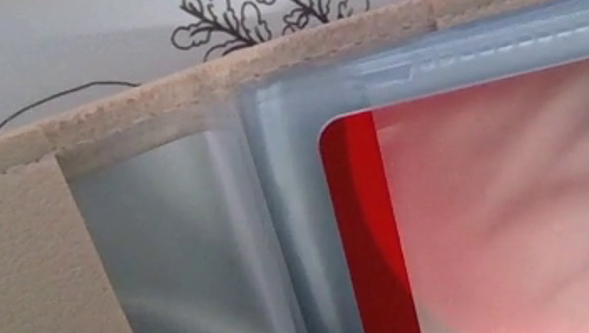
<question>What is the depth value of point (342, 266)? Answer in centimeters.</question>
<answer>8.2cm.</answer>
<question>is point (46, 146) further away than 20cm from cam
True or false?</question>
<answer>False.</answer>
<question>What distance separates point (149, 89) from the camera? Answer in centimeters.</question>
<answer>8.0cm.</answer>
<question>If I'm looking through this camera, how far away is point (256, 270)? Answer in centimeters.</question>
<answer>8.3cm.</answer>
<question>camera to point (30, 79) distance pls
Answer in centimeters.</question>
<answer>7.8cm.</answer>
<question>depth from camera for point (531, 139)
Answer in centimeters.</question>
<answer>7.9cm.</answer>
